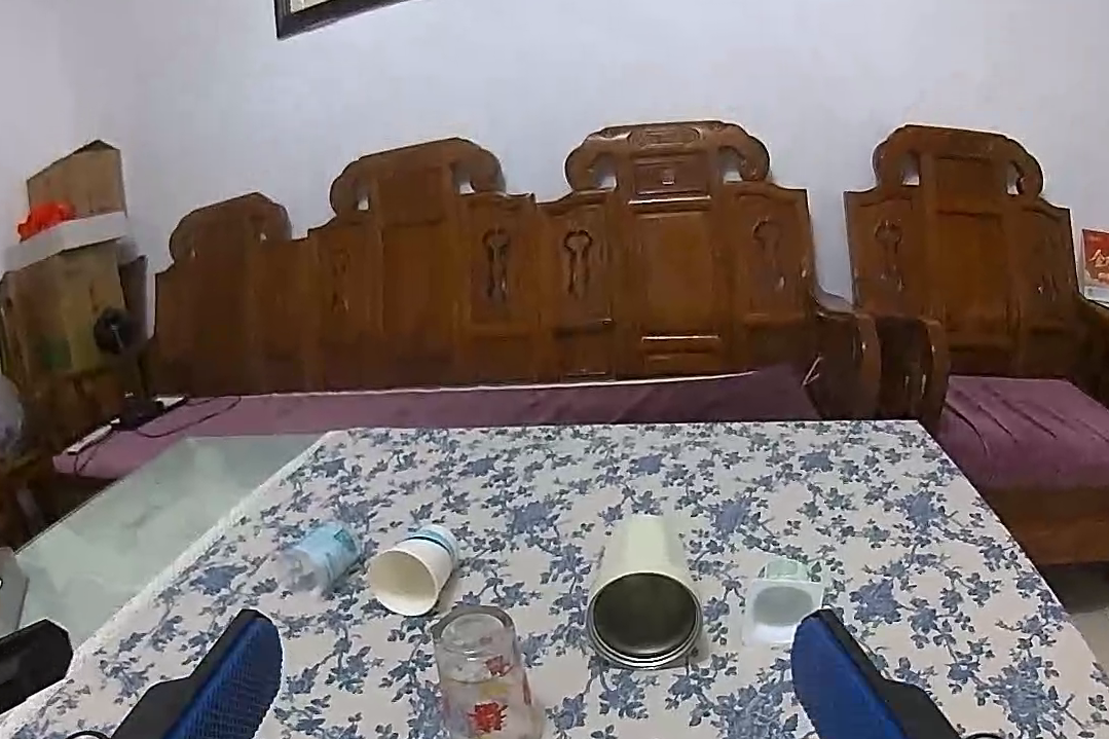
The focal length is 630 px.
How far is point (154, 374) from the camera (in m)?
2.015
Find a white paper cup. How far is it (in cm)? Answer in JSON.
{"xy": [411, 573], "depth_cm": 57.3}
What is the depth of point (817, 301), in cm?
126.9
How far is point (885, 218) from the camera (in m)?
1.364
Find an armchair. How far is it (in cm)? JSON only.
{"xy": [1062, 405], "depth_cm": 106.2}
